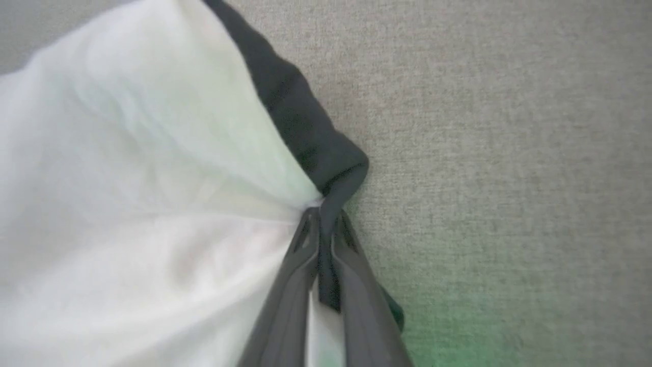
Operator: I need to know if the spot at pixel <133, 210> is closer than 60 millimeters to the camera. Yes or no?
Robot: No.
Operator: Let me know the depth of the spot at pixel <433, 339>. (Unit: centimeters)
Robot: About 8.0 centimeters.
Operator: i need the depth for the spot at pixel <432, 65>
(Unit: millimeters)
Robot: I'd estimate 105 millimeters.
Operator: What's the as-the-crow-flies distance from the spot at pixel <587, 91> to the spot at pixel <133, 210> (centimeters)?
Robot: Approximately 19.4 centimeters.
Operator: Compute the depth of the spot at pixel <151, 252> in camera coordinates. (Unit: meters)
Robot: I'd say 0.105 meters.
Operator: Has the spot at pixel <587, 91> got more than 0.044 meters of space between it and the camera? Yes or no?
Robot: Yes.
